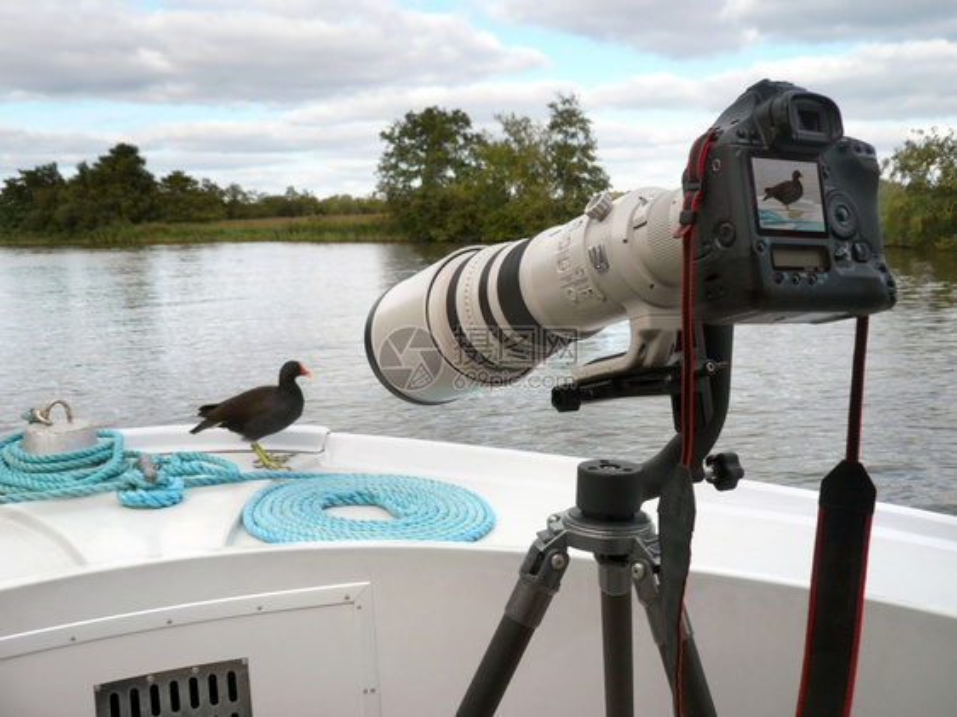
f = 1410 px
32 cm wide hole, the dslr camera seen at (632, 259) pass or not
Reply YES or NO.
YES
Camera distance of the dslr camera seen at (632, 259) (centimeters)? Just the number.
109.4
